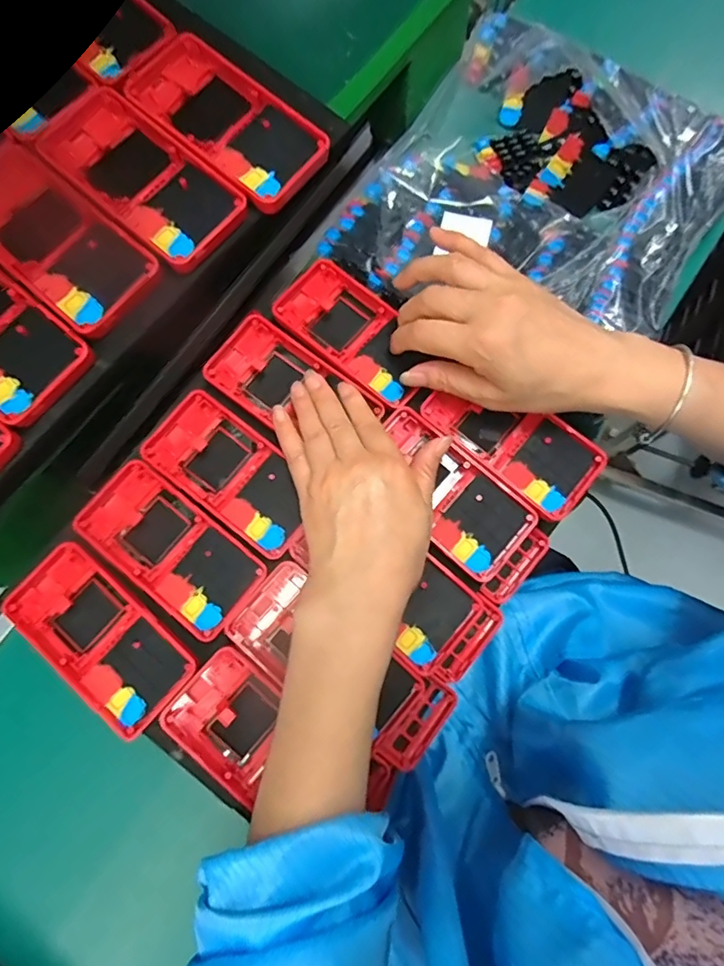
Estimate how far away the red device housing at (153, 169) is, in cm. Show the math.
Edges: (66, 110), (224, 241)
Real size: about 12.6 cm
Size in the image = sqrt((224 - 66)^2 + (241 - 110)^2) = 205 px
Focal length: about 510 px
Distance from the camera = focal length * real size / size in the image = 510 * 12.6 / 205 = 31.3 cm
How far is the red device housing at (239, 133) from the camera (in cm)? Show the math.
Edges: (156, 55), (305, 183)
Real size: about 12.4 cm
Size in the image = sqrt((305 - 156)^2 + (183 - 55)^2) = 196 px
Distance from the camera = focal length * real size / size in the image = 510 * 12.4 / 196 = 32.3 cm
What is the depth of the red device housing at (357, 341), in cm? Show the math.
Edges: (282, 293), (415, 397)
Real size: about 12.6 cm
Size in the image = sqrt((415 - 282)^2 + (397 - 293)^2) = 169 px
Distance from the camera = focal length * real size / size in the image = 510 * 12.6 / 169 = 38.0 cm
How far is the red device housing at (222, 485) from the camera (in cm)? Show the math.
Edges: (151, 434), (305, 557)
Real size: about 13.8 cm
Size in the image = sqrt((305 - 151)^2 + (557 - 434)^2) = 197 px
Distance from the camera = focal length * real size / size in the image = 510 * 13.8 / 197 = 35.7 cm
